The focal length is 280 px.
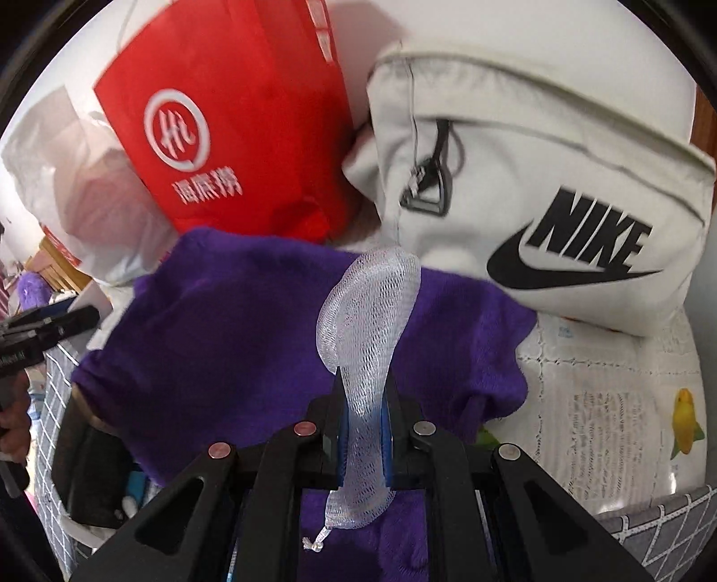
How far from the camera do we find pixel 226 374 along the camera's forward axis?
0.193 m

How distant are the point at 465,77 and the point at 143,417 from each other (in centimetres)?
35.2

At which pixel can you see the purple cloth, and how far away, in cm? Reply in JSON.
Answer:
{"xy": [233, 323], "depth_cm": 22.0}

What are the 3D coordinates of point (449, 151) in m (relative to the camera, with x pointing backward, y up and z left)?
(-0.144, 0.094, -0.052)

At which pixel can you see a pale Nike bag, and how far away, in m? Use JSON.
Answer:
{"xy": [537, 179], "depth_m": 0.123}

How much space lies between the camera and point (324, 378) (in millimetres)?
180

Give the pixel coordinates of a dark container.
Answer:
(89, 470)

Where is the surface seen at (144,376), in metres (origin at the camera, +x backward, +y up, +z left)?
(-0.194, -0.068, 0.209)

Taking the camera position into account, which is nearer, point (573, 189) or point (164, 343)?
point (573, 189)

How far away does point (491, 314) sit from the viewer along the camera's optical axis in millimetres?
154

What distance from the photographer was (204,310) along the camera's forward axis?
23.4 centimetres

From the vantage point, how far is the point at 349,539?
11.4 cm

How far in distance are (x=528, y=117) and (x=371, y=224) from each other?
0.186 meters

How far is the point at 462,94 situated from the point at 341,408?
17.8 centimetres

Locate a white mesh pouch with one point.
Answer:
(372, 305)

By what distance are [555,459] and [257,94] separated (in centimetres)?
30.8

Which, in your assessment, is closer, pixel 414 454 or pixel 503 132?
pixel 414 454

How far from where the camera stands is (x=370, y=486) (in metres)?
0.090

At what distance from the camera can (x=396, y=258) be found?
0.392 ft

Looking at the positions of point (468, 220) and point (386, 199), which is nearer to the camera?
point (468, 220)

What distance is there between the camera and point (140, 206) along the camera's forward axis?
25.5 centimetres
